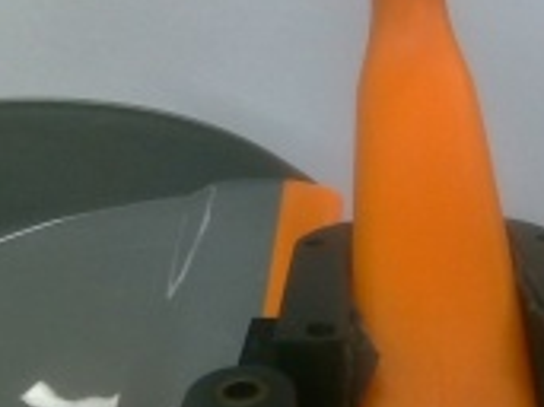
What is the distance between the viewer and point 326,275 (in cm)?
9.3

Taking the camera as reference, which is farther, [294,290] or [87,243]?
[87,243]

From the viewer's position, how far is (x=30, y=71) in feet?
0.842

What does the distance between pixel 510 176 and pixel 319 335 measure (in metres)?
0.137

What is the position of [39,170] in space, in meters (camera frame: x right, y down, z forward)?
(-0.061, -0.009, 0.194)

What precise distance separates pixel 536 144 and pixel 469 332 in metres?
0.142

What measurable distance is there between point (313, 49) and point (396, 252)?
17.1cm

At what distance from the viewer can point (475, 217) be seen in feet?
0.329

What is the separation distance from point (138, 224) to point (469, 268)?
11.9 centimetres

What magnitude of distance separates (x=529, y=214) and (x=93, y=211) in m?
0.120

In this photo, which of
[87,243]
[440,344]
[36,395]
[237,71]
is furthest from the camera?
[237,71]

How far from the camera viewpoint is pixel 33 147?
0.193 m

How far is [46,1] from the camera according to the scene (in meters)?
0.293

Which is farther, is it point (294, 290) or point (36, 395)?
point (36, 395)

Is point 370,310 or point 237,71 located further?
point 237,71

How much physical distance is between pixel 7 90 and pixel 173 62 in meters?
0.056

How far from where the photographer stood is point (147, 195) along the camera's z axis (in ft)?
0.645

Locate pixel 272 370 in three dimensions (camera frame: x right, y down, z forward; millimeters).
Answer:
(0, 18, 74)

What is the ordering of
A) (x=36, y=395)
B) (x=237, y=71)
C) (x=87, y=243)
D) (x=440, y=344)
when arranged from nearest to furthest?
(x=440, y=344)
(x=36, y=395)
(x=87, y=243)
(x=237, y=71)

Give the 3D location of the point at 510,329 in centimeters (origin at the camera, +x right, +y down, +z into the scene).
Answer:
(3.0, 1.6, 8.3)

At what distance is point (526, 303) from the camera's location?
0.272 feet

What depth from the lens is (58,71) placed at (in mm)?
256

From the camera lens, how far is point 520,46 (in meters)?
0.247
